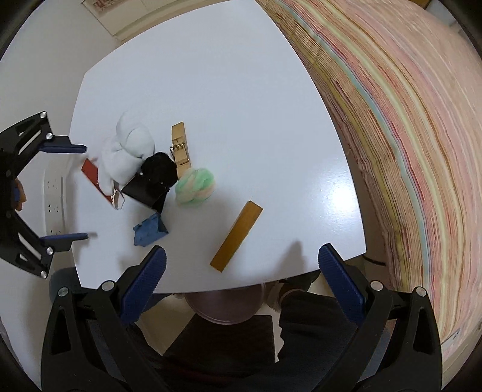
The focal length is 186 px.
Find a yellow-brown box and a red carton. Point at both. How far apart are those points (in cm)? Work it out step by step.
Yellow-brown box: at (236, 236), depth ≈ 14.2 cm
Red carton: at (89, 170), depth ≈ 15.7 cm
Gap across the image ≈ 17.8 cm
Depth gap = 15.7 - 14.2 = 1.5 cm
Distance = √(gap across the image² + depth gap²) = √(17.8² + 1.5²) = 17.9 cm
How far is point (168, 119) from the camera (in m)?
0.161
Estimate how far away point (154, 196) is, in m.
0.144
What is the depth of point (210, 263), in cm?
14.3
